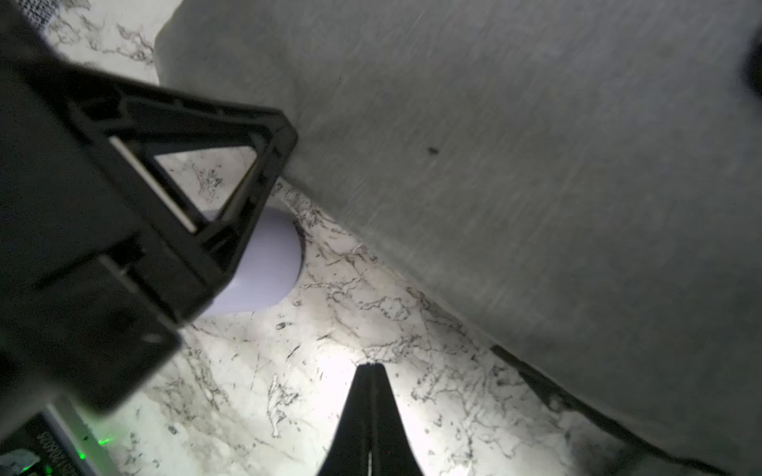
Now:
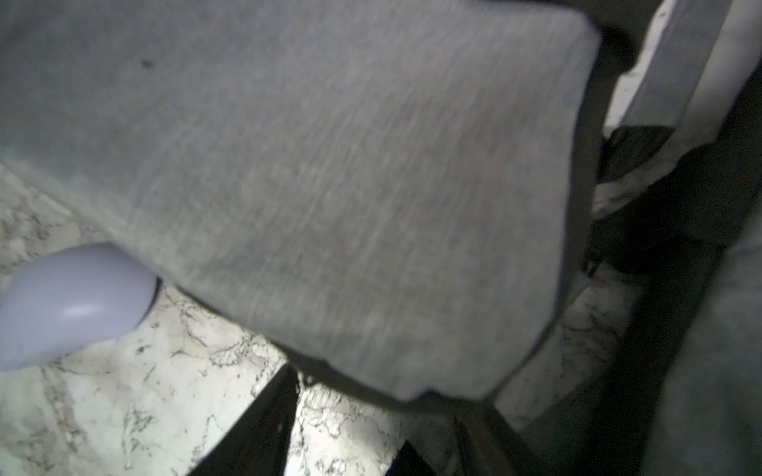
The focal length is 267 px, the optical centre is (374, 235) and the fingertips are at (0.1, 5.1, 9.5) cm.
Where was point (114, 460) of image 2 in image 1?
[259, 426]
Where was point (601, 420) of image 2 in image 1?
out of view
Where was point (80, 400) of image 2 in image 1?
[217, 361]
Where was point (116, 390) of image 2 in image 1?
[256, 359]
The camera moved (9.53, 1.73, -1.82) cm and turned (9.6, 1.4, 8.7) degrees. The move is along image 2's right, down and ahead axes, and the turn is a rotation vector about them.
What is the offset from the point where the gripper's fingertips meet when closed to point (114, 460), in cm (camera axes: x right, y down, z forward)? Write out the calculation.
Match in image 1: (259, 426)
Lens distortion: small
Without the rotation = (259, 426) rotated by (-9.6, -1.4, -8.7) degrees = (271, 526)
Shift in x = 271 - 114 = 157 px
Pixels from centre = 271 - 374 = -103 px
Depth = (focal length · move right - pixels from centre · move ahead) / shift = (267 · 9.53 - (-103) · (-1.82)) / 157 = (2544.51 - 187.46) / 157 = 2357.05 / 157 = 15.0 cm
Right of the camera ≈ -14.7 cm
Down from the camera ≈ 11.8 cm
Offset = (right, down, depth) - fingertips = (-14.7, 11.8, 15.0) - (0.1, 5.1, 9.5) = (-14.8, 6.7, 5.5) cm
Would the fingertips close on that exact spot? no
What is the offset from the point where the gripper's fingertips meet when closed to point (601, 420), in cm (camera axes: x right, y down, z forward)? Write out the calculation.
Match in image 1: out of view, so can't triangulate
Depth by eye ≈ 10.2 cm
Right of the camera ≈ 8.7 cm
Down from the camera ≈ 6.6 cm
Offset = (right, down, depth) - fingertips = (8.7, 6.6, 10.2) - (0.1, 5.1, 9.5) = (8.6, 1.5, 0.7) cm
Would the fingertips close on that exact spot? no
